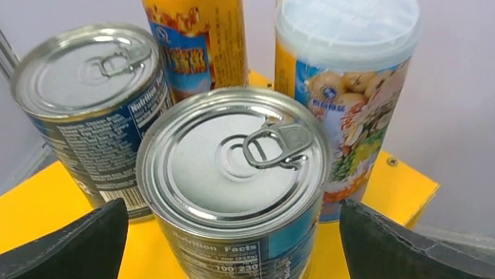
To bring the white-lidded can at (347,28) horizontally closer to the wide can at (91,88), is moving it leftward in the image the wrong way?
No.
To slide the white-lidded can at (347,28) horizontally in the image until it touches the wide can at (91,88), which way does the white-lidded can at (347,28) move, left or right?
Left.
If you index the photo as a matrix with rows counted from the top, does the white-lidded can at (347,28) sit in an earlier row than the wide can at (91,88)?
Yes.
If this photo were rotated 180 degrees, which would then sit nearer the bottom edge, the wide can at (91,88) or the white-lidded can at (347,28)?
The white-lidded can.
